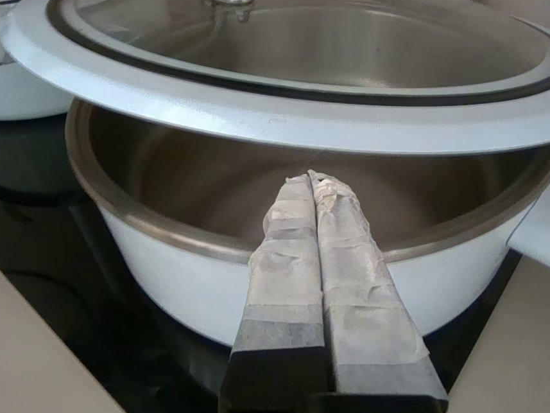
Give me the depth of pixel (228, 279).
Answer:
~0.198 m
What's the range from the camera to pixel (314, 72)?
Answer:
~0.404 m
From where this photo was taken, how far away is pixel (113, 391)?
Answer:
~0.248 m
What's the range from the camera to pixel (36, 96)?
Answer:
~0.447 m
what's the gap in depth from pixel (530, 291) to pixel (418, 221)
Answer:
~0.045 m
